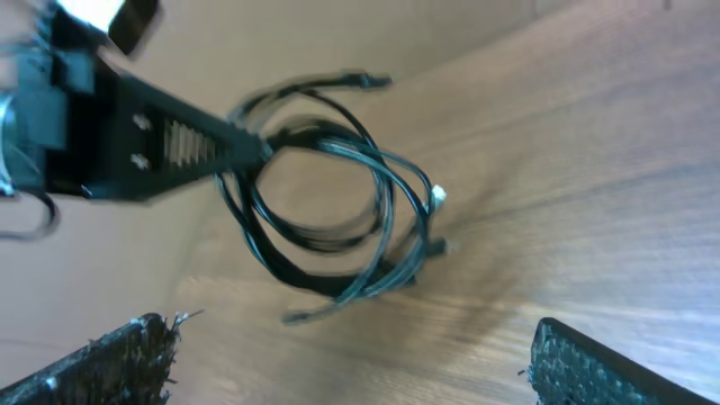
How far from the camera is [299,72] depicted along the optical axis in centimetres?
70.3

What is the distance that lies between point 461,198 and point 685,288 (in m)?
0.215

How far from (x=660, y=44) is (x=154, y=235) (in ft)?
3.306

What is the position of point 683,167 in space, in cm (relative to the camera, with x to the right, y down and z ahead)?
(26.2, -2.7, 29.1)

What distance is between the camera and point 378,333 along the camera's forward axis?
1.392ft

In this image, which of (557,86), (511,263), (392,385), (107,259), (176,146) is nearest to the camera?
(176,146)

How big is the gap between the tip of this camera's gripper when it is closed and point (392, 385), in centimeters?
33.0

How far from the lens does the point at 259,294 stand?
25.20 inches

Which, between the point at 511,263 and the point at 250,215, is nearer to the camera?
the point at 250,215

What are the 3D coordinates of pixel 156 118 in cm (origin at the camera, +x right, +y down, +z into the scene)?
(-10.9, -4.5, 19.9)

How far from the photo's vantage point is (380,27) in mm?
563

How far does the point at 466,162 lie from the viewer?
45.1 cm

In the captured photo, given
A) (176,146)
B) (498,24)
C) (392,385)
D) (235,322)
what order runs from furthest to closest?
(235,322) > (498,24) > (392,385) > (176,146)

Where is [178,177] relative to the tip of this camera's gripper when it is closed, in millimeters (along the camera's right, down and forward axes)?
(-98, -48, 106)

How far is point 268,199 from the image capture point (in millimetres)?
786

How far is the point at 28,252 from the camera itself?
0.742 metres

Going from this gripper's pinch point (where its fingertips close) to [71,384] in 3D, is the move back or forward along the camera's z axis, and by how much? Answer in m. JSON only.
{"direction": "back", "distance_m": 0.031}

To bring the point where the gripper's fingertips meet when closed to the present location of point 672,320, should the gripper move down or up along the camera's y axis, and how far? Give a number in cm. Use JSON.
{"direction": "down", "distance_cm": 4.9}

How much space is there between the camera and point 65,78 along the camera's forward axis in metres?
0.164

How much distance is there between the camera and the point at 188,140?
0.682 feet

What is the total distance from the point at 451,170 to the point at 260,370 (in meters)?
0.402

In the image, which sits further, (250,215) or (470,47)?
(470,47)

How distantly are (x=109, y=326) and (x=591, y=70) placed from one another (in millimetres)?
1022

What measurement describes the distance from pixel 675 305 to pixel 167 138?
35.3 centimetres

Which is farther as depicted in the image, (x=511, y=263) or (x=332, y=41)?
(x=332, y=41)

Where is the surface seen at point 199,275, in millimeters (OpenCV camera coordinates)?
(-372, 175, 862)

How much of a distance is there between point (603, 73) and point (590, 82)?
14 millimetres
